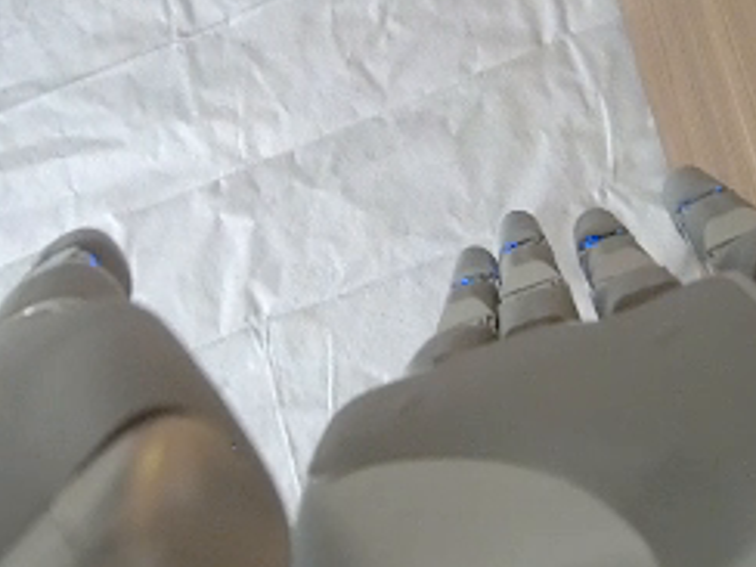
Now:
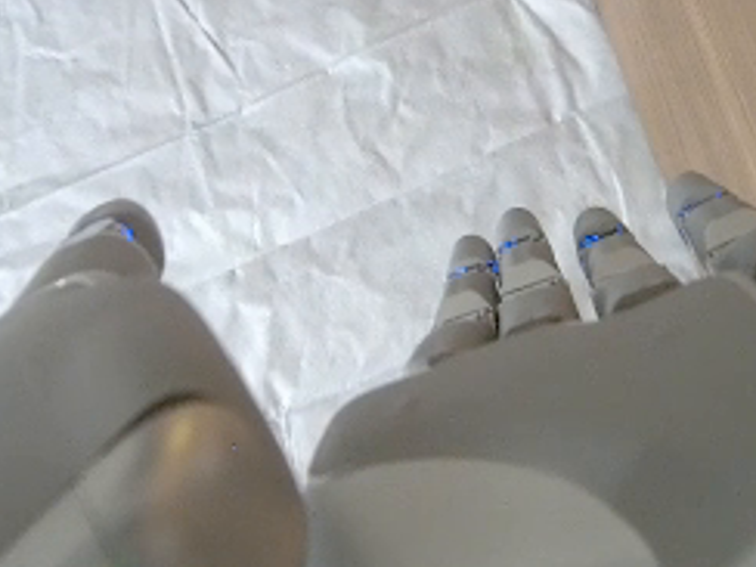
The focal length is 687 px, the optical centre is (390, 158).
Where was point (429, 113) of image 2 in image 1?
[418, 30]
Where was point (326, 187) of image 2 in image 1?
[311, 102]
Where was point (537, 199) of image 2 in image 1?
[522, 121]
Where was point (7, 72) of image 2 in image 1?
out of view
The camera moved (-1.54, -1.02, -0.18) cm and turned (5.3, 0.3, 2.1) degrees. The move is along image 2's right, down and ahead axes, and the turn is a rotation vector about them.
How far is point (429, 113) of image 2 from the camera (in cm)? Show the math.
Match in image 1: (418, 30)
Lens distortion: small, but non-square pixels can throw off triangulation
Depth by eye ~ 56.8 cm
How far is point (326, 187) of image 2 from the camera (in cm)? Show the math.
Match in image 1: (311, 102)
Lens distortion: small
With the camera's turn undone = (311, 102) rotated by (-5.3, -0.3, -2.1) degrees = (307, 169)
Shift in x = 307 - 326 = -19 px
Pixels from centre = 307 - 390 = -83 px
Depth = (focal length * move right - pixels from centre * move ahead) / shift = (687 * (-1.54) - (-83) * (-0.18)) / (-19) = (-1057.98 - 14.94) / (-19) = -1072.92 / (-19) = 56.5 cm
